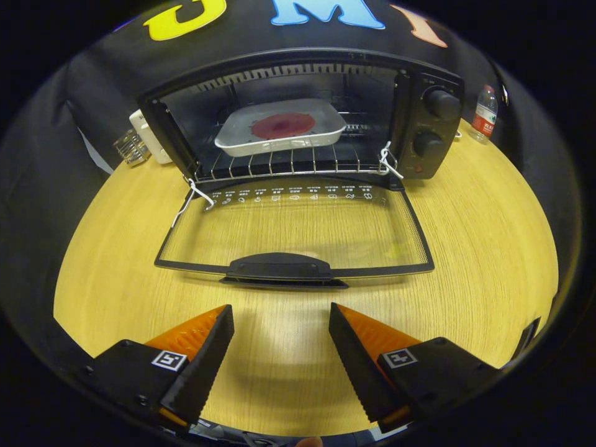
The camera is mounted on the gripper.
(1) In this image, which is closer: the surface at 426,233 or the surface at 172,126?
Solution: surface at 172,126
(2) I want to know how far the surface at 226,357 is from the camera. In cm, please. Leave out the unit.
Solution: 12.9
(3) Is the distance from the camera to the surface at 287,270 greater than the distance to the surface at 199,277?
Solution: No
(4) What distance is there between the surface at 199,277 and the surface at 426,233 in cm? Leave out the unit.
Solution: 24.6
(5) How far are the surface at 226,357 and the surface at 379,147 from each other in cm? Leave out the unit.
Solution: 28.8
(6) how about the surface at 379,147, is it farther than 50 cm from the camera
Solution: No
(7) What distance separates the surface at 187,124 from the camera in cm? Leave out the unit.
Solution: 16.7
